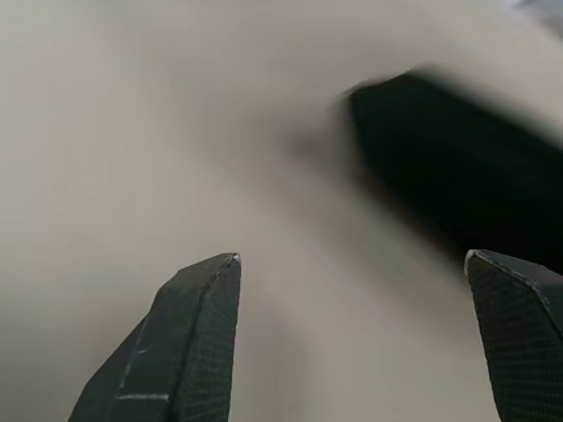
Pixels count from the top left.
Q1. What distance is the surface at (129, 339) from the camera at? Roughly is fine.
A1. about 7cm

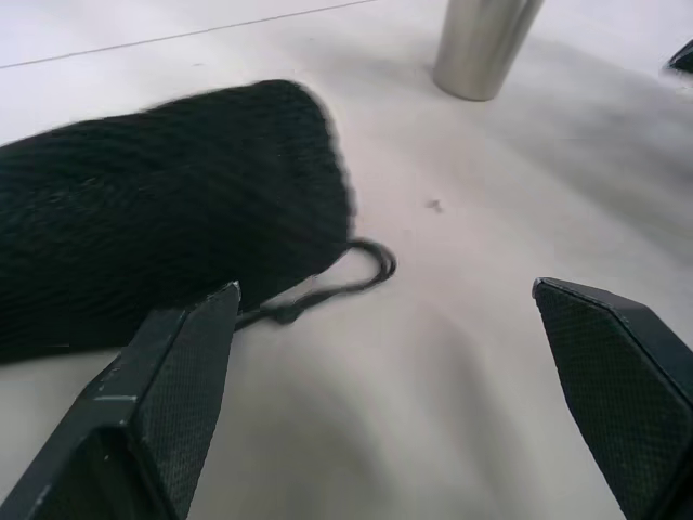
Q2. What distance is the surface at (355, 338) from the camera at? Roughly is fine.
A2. about 13cm

